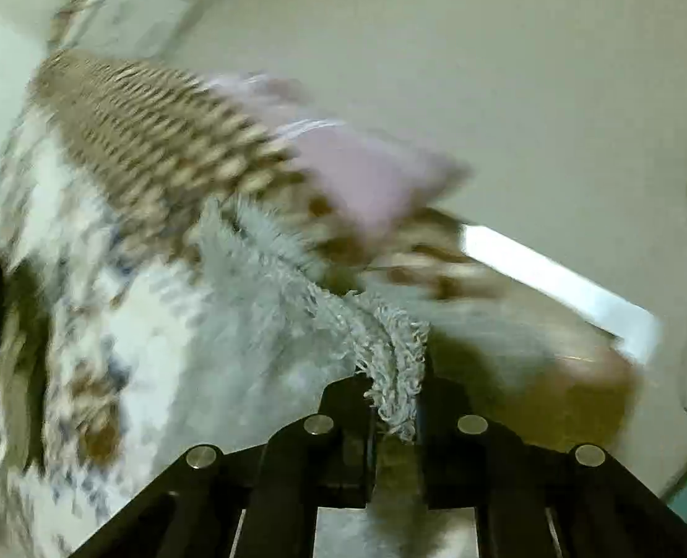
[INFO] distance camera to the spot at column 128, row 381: 23.1 cm
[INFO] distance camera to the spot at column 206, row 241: 21.0 cm
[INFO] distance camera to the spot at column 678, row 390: 12.7 cm
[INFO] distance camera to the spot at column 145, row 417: 22.0 cm
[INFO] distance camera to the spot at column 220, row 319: 20.3 cm
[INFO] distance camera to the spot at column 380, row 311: 15.4 cm
